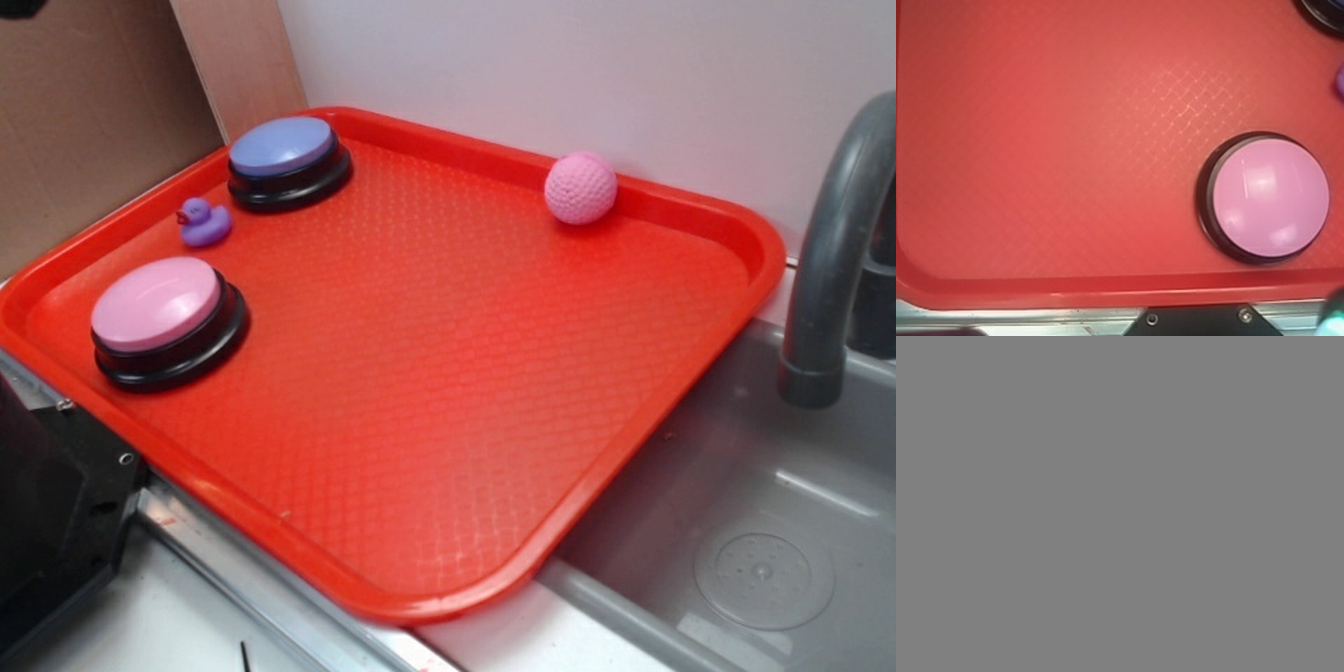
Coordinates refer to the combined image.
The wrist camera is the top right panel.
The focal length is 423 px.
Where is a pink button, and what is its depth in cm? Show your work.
Pixel: (1268, 197)
Opposite edges: (1261, 138), (1279, 255)
Size in pixels = √((1279 - 1261)² + (255 - 138)²) = 118 px
True size ≈ 7.1 cm
Distance = focal length × true size / size in pixels = 423 × 7.1 / 118 = 25.5 cm
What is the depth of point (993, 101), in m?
0.287
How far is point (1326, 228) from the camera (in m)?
0.286
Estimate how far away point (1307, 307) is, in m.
0.284
